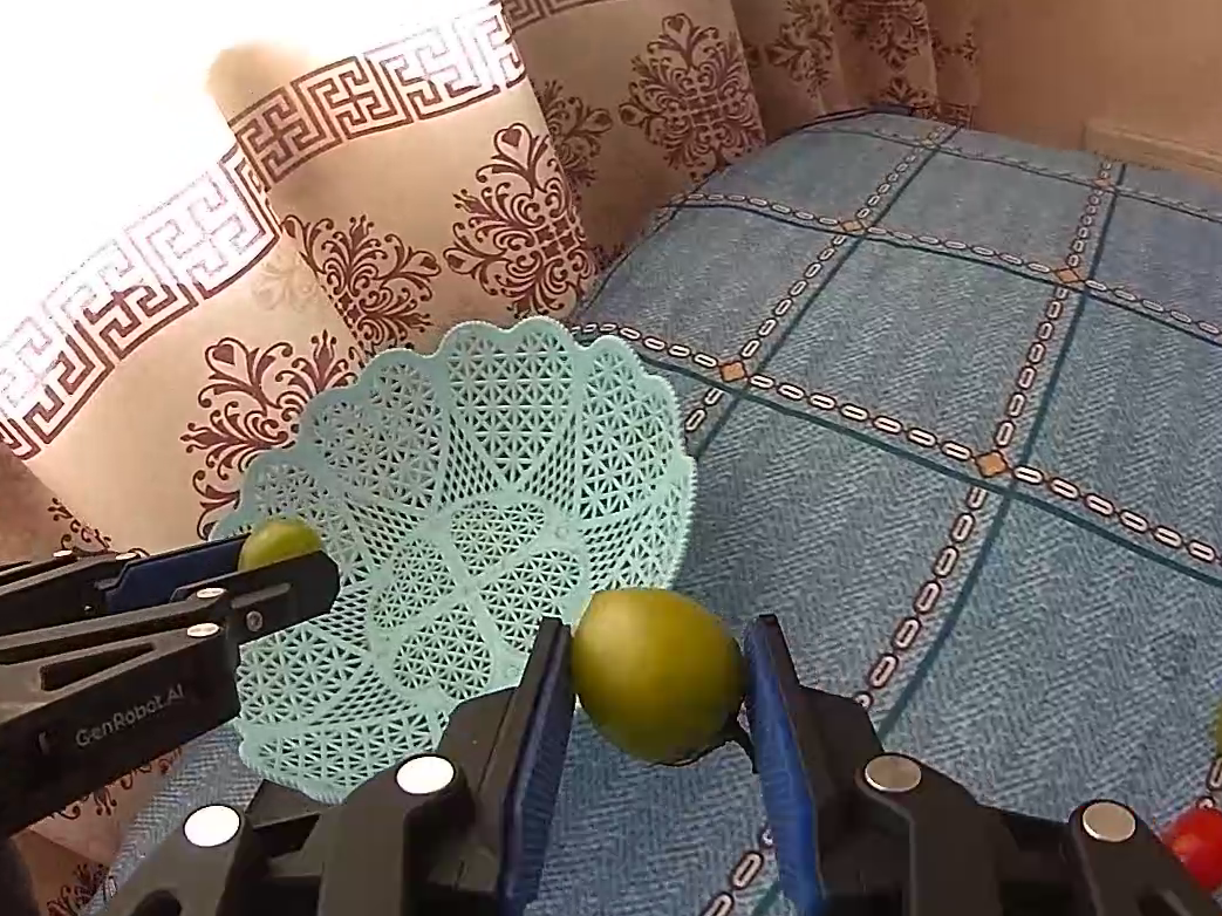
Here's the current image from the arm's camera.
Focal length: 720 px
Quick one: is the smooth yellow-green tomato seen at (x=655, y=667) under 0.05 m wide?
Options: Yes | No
Yes
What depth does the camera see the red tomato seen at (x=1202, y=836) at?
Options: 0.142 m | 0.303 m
0.142 m
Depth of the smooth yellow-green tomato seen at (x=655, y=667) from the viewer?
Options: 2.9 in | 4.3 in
4.3 in
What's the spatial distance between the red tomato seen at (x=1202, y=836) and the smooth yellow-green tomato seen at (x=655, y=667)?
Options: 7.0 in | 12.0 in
7.0 in
